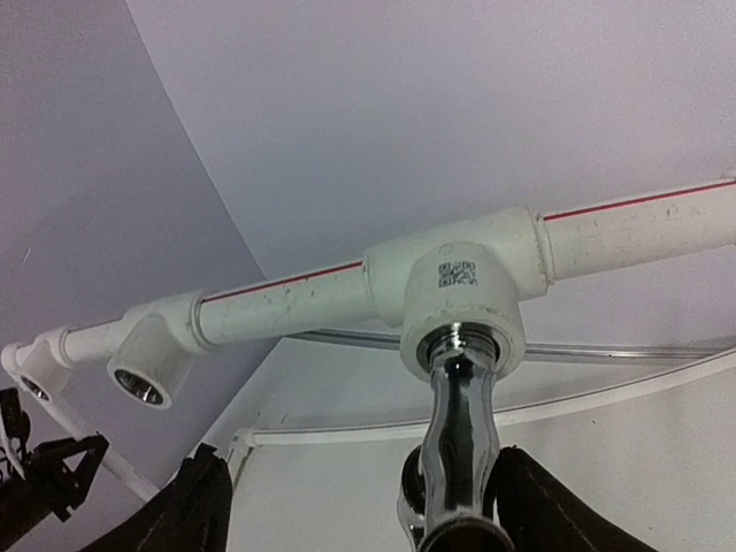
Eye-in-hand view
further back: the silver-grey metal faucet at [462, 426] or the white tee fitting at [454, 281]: white tee fitting
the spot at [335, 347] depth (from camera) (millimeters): 769
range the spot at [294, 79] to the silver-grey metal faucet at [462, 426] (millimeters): 541
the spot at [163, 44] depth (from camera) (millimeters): 566
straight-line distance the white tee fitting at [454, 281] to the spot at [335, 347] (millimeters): 671
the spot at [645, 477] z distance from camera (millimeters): 333
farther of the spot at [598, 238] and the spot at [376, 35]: spot at [376, 35]
